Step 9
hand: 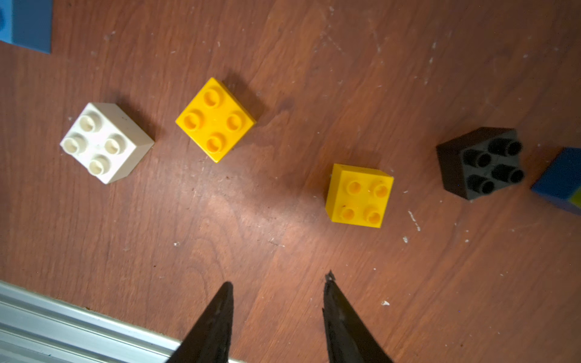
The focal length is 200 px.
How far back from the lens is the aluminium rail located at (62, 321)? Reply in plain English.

It's 6.6in away.

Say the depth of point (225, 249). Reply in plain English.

Estimated at 6.0in.

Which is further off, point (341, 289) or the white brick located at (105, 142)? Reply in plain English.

I'd go with point (341, 289).

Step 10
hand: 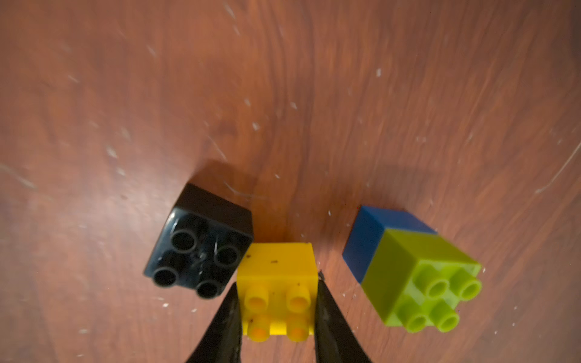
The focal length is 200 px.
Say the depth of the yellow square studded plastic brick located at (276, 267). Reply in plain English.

Approximately 3.2in.

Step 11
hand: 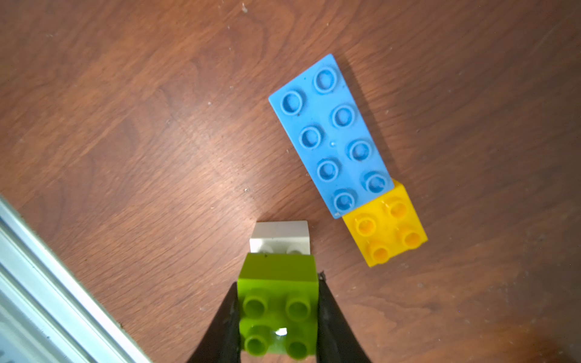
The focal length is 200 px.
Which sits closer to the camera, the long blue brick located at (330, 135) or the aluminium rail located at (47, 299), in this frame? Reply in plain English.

The closer one is the long blue brick.

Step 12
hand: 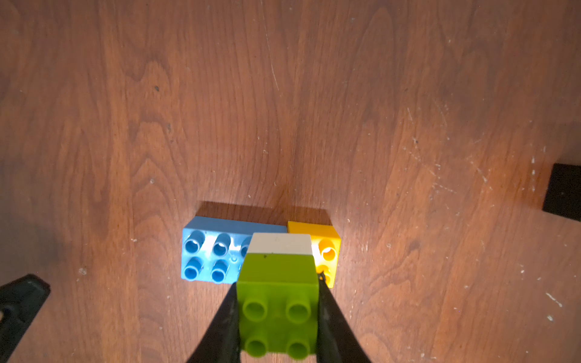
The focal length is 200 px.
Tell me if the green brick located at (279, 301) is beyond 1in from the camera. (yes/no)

yes

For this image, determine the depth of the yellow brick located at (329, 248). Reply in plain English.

4.9in, roughly.

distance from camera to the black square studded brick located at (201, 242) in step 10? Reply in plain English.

Around 2.9in.

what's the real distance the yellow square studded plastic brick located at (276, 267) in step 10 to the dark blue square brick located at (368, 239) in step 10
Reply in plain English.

Close to 1.9in.

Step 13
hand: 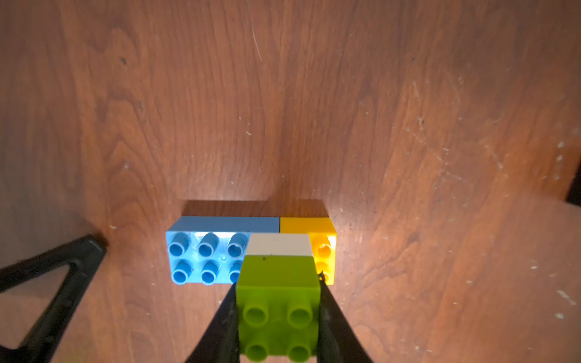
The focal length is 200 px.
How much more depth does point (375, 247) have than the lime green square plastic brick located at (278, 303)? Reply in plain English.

Point (375, 247) sits 2.5in further back.

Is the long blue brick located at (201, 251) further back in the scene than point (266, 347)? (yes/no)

yes

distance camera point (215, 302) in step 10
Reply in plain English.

Somewhere near 4.3in.

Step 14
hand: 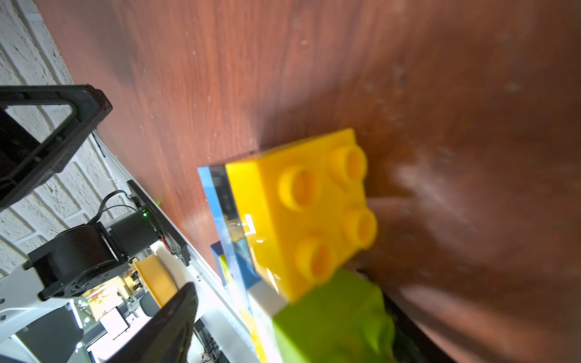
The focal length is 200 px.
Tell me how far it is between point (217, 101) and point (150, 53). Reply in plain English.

Around 2.6in, point to point.

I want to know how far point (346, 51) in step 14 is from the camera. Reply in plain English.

Approximately 2.2in.

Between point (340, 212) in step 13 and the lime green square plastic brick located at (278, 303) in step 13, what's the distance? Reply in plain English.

I'd say 2.8in.

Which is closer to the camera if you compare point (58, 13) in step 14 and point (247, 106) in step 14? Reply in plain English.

Point (247, 106) in step 14 is the nearer one.

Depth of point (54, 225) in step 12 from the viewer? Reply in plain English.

Around 5.3in.

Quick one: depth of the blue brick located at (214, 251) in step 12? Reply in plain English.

The depth is 4.7in.

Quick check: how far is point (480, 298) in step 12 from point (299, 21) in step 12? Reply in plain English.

Roughly 8.9in in a straight line.

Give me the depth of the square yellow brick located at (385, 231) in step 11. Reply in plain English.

It's 3.9in away.

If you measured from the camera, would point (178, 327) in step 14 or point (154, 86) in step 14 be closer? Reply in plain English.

Point (178, 327) in step 14 is closer to the camera.

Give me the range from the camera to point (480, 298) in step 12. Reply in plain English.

Approximately 6.2in.

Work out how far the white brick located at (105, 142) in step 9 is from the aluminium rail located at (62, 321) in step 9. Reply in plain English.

About 6.5in, straight-line.

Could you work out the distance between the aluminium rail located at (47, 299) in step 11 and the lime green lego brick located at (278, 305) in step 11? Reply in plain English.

~7.4in

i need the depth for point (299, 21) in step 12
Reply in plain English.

Around 4.7in.

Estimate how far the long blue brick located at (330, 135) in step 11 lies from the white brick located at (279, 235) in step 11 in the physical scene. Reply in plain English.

I get 2.1in.

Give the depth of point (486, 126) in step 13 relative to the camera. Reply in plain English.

Point (486, 126) in step 13 sits about 4.6in away.

